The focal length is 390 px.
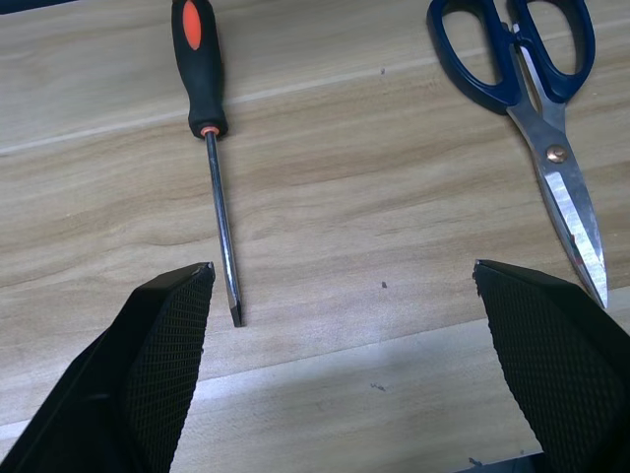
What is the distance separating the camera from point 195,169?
0.210m

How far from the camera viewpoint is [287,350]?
181mm

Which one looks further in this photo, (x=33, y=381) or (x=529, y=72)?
(x=529, y=72)

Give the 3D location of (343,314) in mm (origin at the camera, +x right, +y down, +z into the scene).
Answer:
(13, 36, 184)

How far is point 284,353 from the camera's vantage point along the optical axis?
18.1cm

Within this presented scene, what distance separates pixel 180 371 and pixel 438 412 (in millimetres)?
131

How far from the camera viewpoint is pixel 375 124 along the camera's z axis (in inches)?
8.31

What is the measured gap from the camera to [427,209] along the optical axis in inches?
7.71

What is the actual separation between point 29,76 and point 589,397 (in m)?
0.306

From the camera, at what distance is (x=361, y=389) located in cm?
17.4

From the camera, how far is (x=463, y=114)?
209 mm

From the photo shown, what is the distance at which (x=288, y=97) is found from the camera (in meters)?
0.219

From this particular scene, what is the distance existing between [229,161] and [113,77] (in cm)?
9.5

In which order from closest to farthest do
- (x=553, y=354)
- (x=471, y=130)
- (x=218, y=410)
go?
1. (x=553, y=354)
2. (x=218, y=410)
3. (x=471, y=130)

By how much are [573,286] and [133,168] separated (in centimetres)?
20.9

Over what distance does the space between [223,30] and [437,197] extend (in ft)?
0.538

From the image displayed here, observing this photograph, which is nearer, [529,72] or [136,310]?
[136,310]

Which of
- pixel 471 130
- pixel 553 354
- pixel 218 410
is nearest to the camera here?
pixel 553 354

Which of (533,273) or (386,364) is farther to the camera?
(386,364)

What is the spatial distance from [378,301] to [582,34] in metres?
0.189

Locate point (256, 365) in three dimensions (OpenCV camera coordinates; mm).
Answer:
(-27, 59, 180)

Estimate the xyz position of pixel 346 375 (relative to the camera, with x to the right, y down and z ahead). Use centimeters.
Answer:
(1.4, 6.3, 17.6)

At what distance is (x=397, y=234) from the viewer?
193mm
